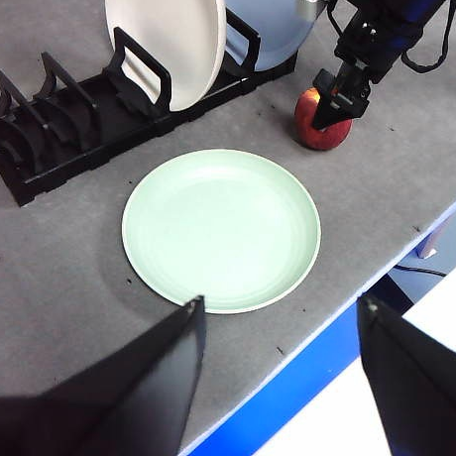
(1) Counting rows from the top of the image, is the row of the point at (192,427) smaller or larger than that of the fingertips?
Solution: The row number is larger for the point at (192,427).
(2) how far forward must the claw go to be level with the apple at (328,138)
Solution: 0.436 meters from the fingertips.
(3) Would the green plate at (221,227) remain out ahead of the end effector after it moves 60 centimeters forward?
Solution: no
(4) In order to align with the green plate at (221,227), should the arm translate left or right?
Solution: Left, no doubt.
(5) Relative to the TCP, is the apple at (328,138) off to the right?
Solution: yes
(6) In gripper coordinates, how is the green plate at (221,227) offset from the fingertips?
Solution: You'd move 0.064 meters to the left, 0.104 meters down and 0.329 meters forward.
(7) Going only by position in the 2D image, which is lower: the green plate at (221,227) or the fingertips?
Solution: In the 2D image, the fingertips appear lower than the green plate at (221,227).
